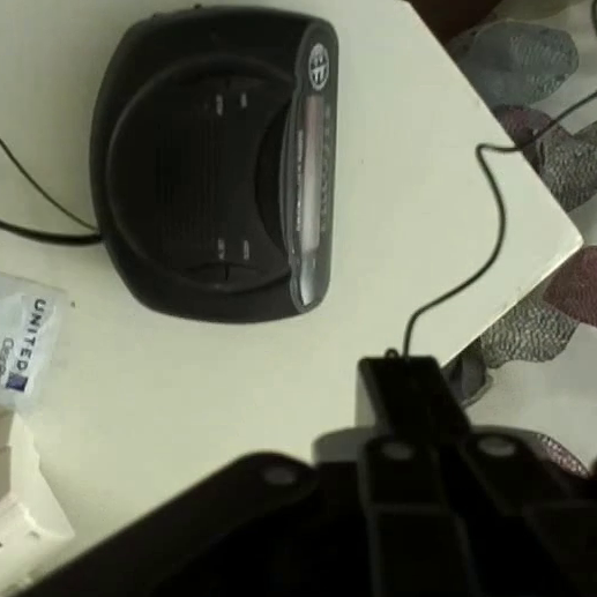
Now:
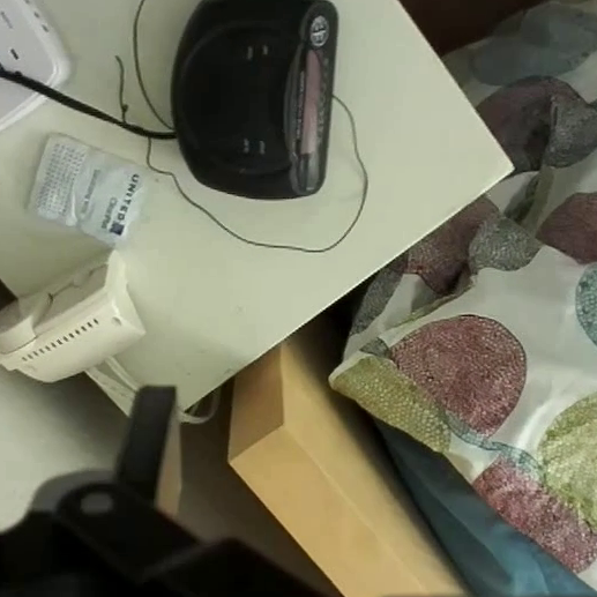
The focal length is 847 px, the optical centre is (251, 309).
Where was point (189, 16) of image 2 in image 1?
[112, 55]
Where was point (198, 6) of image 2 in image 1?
[124, 38]
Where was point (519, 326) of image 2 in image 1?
[575, 438]
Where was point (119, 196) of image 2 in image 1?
[17, 335]
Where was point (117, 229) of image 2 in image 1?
[17, 383]
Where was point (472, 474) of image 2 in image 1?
out of view
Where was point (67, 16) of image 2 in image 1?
out of view
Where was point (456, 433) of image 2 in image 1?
out of view
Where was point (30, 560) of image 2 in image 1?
on the gripper
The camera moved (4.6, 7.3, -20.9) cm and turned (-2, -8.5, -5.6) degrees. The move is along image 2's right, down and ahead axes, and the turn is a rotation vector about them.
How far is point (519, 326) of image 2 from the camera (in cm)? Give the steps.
Match in image 1: (575, 438)
Lens distortion: small
Without the rotation = (575, 438) rotated by (2, 8.5, 5.6) degrees = (712, 455)
Parallax in x = 712 − 519 = 193 px
Pixels from centre = 712 − 251 = 461 px
Depth = (focal length × move right − pixels from centre × move ahead) / parallax = (847 × 4.6 − 461 × (-20.9)) / 193 = (3896.2 − (-9634.9)) / 193 = 13531.1 / 193 = 70.1 cm
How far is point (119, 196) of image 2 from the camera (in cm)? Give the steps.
Match in image 1: (17, 335)
Lens distortion: small
Without the rotation = (17, 335) rotated by (2, 8.5, 5.6) degrees = (148, 289)
Parallax in y = 289 − 196 = 93 px
Pixels from centre = 289 − 309 = -20 px
Depth = (focal length × move down − pixels from centre × move ahead) / parallax = (847 × 7.3 − (-20) × (-20.9)) / 93 = (6183.1 − 418) / 93 = 5765.1 / 93 = 62.0 cm
